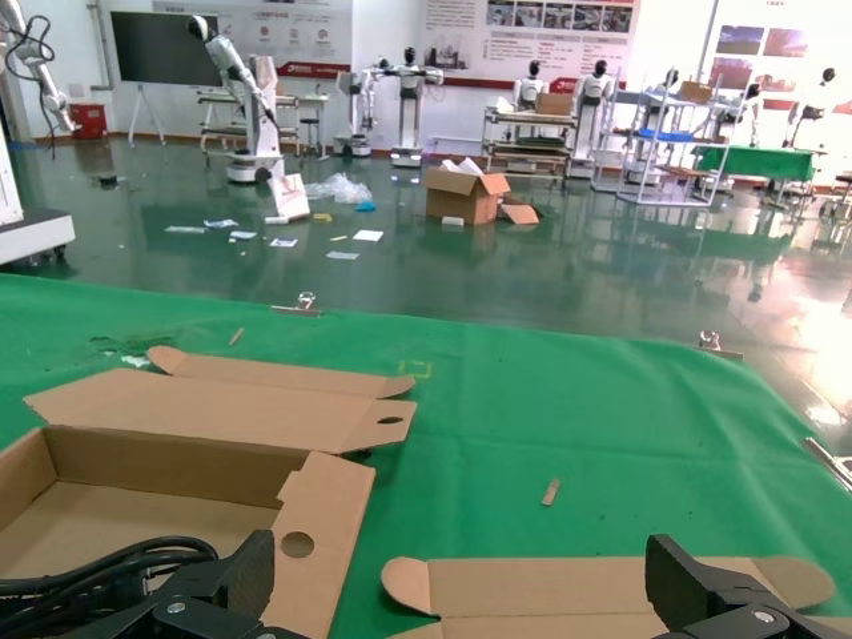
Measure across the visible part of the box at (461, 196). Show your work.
True size ≈ 55.8 cm
Edges: (427, 194), (498, 200)
Apparent size = √((498 − 427)² + (200 − 194)²) = 71 px
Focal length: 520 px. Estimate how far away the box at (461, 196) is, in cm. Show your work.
Distance from the camera = focal length × true size ÷ apparent size = 520 × 55.8 ÷ 71 = 408.7 cm
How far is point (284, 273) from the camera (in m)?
2.968
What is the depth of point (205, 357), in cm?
61.8
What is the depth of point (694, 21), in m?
5.021
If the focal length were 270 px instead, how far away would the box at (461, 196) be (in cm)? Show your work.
Distance from the camera = focal length × true size ÷ apparent size = 270 × 55.8 ÷ 71 = 212.2 cm
